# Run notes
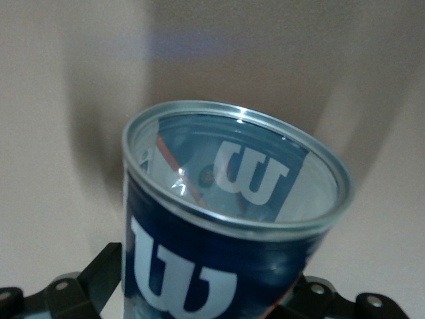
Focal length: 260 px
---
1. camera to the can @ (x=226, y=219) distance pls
8.9 cm
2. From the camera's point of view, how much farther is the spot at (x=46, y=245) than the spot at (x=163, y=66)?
6.6 cm
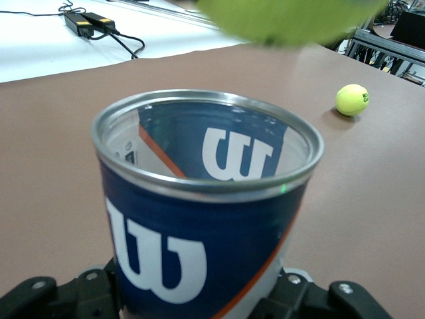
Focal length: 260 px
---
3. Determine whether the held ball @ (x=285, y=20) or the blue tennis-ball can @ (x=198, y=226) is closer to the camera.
the blue tennis-ball can
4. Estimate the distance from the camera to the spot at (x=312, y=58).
85.3 cm
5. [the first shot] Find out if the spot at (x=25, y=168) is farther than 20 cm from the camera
no
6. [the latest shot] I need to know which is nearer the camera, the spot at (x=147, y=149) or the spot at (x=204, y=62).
the spot at (x=147, y=149)
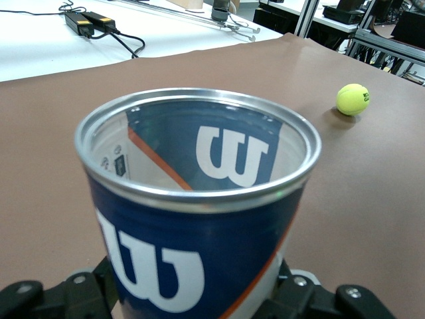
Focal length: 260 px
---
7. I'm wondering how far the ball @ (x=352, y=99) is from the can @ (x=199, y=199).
58.1 cm
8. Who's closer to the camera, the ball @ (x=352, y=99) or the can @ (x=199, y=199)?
the can
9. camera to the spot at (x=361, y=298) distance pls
9.6 cm
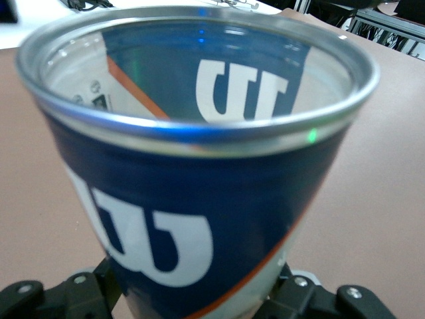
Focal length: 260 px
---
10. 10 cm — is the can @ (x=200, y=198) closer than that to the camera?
yes
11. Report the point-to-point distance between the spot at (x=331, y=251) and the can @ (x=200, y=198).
24.6 cm
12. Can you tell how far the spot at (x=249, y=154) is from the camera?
6.4 cm
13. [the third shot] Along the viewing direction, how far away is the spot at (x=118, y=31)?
75.1 cm
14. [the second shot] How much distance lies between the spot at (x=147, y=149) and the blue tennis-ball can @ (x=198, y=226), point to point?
6.7 cm
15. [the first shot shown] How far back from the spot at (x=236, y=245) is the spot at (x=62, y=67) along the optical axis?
2.3 cm
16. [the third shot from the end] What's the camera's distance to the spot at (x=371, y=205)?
36.9 cm
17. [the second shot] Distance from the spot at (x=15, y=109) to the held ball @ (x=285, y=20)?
44.9 cm
